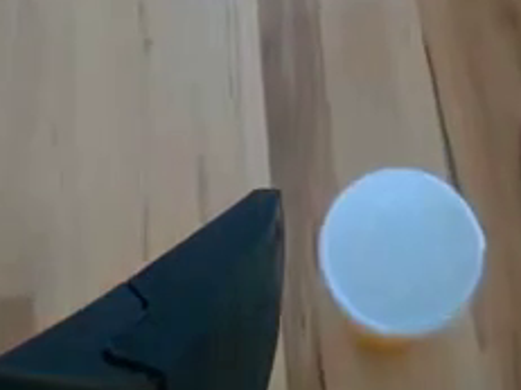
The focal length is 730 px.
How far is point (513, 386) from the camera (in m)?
0.17
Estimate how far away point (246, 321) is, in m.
0.08
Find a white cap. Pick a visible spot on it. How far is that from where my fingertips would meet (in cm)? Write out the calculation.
Where the fingertips would meet: pixel (436, 216), depth ≈ 10.9 cm
White cap: pixel (400, 244), depth ≈ 11.7 cm
Ahead = object depth - fingertip depth = 11.7 - 10.9 = 0.8 cm
Right of the fingertips ≈ -0.5 cm
Down from the fingertips ≈ 0.6 cm
Total distance = √(ahead² + right² + down²) = √(0.8² + (-0.5)² + 0.6²) = 1.1 cm
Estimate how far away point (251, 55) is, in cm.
19.8
